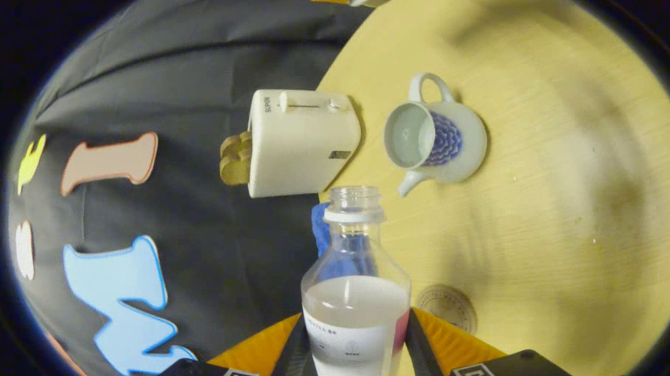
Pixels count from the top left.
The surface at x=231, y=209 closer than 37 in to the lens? yes
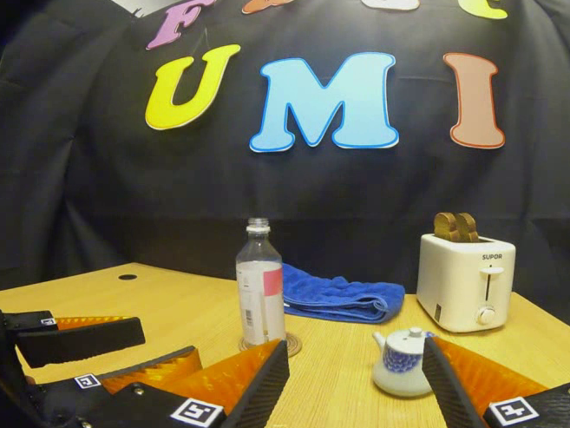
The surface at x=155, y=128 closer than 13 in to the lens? no
